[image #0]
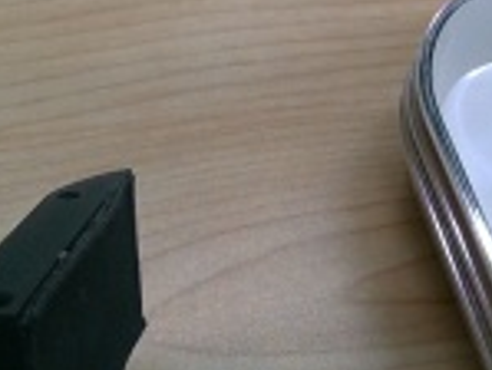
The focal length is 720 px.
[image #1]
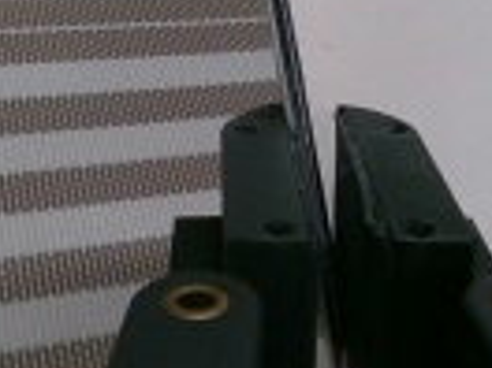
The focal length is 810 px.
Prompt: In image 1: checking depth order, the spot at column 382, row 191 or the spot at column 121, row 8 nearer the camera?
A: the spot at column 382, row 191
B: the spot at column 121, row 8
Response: A

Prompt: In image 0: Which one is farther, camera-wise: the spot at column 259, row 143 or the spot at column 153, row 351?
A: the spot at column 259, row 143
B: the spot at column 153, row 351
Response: A

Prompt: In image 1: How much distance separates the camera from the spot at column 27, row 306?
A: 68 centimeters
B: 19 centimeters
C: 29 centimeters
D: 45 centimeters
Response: B

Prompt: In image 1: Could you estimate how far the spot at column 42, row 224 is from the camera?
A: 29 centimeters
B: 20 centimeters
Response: B

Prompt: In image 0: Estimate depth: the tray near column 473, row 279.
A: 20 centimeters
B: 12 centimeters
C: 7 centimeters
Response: B

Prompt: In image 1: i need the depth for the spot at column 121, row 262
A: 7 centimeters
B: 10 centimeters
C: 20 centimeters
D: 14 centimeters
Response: C

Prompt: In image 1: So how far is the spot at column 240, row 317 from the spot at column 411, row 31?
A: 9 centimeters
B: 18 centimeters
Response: A

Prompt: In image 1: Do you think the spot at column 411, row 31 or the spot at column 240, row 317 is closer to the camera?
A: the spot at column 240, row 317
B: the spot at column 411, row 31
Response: A

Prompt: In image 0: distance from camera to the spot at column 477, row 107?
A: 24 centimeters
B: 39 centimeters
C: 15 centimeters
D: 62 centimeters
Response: C

